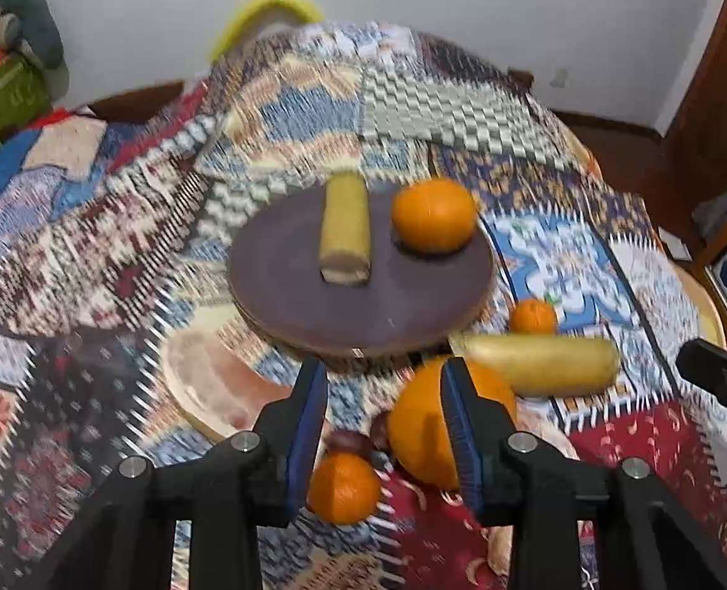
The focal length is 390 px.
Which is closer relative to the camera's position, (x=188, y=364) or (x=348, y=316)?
(x=188, y=364)

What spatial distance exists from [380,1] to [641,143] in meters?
1.64

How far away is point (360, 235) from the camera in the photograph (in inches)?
10.15

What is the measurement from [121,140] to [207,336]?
0.75 m

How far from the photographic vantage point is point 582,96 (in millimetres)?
1509

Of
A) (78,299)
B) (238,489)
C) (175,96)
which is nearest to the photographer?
(238,489)

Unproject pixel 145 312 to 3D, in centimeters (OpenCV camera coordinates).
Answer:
(-14.9, 1.4, 23.4)

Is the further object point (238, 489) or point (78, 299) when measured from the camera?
point (78, 299)

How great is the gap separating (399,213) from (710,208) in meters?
1.74

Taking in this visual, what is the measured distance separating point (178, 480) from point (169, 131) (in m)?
0.51

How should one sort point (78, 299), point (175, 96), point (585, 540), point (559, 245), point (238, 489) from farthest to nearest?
point (175, 96) → point (559, 245) → point (78, 299) → point (585, 540) → point (238, 489)

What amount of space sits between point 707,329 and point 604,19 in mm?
1663

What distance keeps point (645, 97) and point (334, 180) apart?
2195mm

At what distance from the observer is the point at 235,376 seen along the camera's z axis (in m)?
0.21

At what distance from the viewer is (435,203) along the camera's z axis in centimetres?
26.7

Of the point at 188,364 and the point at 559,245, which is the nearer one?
the point at 188,364

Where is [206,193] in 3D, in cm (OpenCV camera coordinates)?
(-14.9, -9.4, 33.5)

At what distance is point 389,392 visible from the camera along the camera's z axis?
0.23m

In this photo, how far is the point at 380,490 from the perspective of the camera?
17.2cm

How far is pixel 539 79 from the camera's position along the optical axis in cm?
142.5

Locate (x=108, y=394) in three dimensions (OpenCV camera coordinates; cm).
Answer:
(-15.9, 6.4, 19.6)

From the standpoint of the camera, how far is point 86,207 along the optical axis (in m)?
0.28

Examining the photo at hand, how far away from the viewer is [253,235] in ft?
0.94
